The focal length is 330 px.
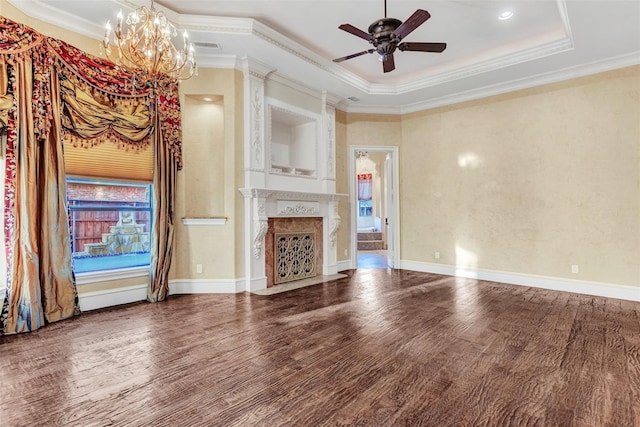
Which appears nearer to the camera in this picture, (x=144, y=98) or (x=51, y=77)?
(x=51, y=77)

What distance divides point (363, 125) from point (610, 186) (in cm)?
398

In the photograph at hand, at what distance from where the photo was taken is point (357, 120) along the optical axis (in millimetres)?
6582

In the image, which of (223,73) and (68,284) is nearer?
(68,284)

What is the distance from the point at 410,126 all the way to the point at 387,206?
194 cm

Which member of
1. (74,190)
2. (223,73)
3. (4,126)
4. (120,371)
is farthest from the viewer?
(223,73)

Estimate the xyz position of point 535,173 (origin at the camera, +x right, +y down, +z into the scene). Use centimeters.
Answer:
(333, -62, 512)

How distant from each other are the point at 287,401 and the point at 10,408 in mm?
1611

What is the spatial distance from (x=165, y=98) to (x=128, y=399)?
354 centimetres

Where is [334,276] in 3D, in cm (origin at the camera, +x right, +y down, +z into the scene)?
(25, 109, 574)

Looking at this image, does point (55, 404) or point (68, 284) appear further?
point (68, 284)

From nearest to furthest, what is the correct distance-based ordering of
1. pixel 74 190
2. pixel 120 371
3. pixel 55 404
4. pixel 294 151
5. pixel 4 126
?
1. pixel 55 404
2. pixel 120 371
3. pixel 4 126
4. pixel 74 190
5. pixel 294 151

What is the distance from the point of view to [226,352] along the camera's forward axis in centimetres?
269

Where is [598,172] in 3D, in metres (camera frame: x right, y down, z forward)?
(3.87, -0.57, 4.60)

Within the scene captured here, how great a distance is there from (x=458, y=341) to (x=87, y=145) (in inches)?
171

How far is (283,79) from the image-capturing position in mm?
5141

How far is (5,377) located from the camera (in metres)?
2.29

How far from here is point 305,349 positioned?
2.74m

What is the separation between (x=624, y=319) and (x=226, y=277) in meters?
4.69

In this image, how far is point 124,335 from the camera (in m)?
3.07

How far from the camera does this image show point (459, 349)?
2746 millimetres

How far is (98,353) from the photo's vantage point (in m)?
2.68

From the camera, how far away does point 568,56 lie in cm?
443
